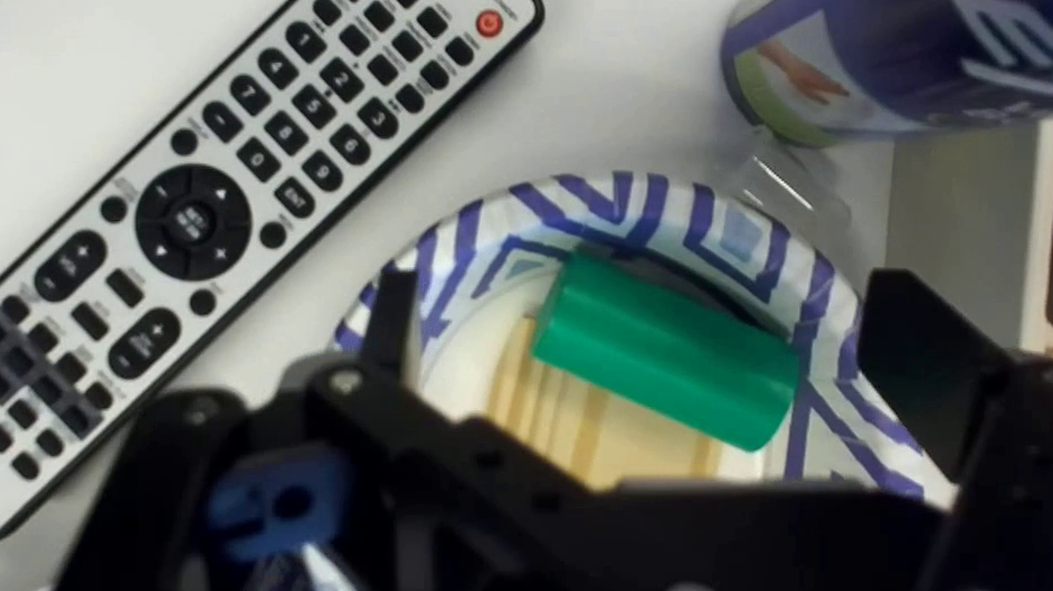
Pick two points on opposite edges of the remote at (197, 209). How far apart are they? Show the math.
True size ~ 4.9 cm
Endpoints: (136, 146), (268, 284)
Size in pixels = sqrt((268 - 136)**2 + (284 - 146)**2) = 191 px
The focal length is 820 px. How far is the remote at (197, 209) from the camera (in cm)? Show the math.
Depth = focal length * true size / size in pixels = 820 * 4.9 / 191 = 21.0 cm
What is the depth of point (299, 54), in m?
0.21
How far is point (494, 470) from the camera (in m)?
0.09
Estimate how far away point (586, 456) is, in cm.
22.5
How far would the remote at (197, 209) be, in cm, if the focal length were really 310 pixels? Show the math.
Depth = focal length * true size / size in pixels = 310 * 4.9 / 191 = 8.0 cm
